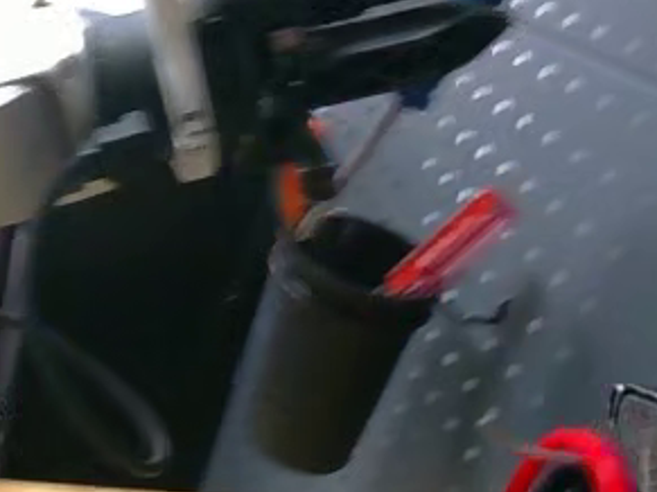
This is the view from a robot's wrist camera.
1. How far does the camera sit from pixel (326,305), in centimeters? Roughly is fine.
38 centimeters
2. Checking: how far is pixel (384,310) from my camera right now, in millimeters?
383 millimeters
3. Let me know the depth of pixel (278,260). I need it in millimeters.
394 millimeters
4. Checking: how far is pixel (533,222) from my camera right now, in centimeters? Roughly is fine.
40 centimeters
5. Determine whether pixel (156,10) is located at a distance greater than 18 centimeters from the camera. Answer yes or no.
yes
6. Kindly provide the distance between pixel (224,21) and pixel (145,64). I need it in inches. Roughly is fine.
1 inch
